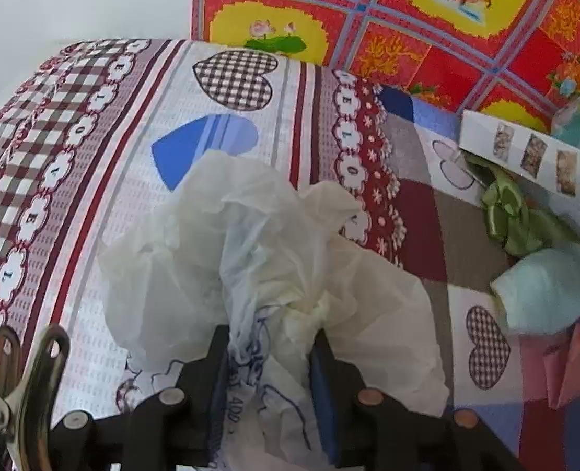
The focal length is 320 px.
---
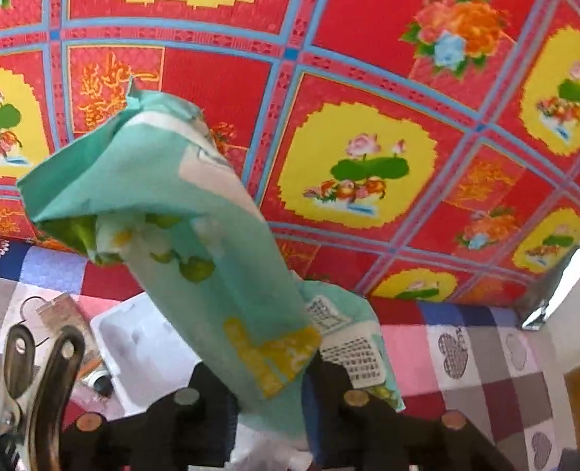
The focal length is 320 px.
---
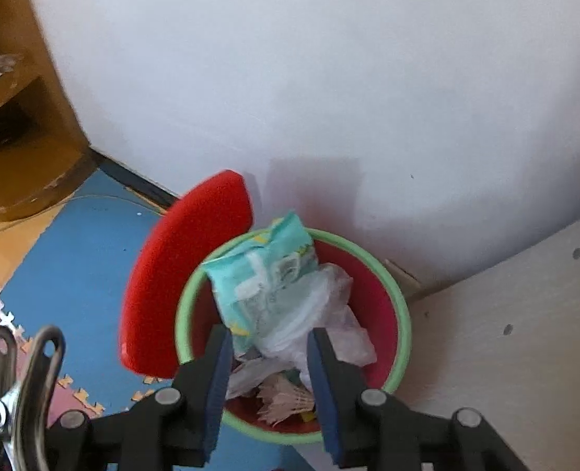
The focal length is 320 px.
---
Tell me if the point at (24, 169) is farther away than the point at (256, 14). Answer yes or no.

yes

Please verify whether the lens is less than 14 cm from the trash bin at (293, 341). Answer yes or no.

no

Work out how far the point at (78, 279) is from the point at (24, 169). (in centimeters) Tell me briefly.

Close to 39.4 cm.

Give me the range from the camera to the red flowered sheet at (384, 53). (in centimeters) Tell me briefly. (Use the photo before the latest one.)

16.8 cm.

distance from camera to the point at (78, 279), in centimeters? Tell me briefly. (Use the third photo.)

74.3 cm from the camera.

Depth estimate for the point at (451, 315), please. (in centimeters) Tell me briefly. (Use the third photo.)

40.5 cm or so.

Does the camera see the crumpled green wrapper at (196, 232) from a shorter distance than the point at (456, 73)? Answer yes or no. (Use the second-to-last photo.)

yes

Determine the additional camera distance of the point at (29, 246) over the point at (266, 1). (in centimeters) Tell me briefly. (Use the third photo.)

by 48.3 cm

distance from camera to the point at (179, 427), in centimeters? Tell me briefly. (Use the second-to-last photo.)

Looks like 6.5 cm.

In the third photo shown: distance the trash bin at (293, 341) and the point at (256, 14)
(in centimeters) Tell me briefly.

Just about 34.9 cm.

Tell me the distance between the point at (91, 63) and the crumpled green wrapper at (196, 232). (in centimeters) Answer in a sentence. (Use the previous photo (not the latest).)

The distance is about 17.8 cm.

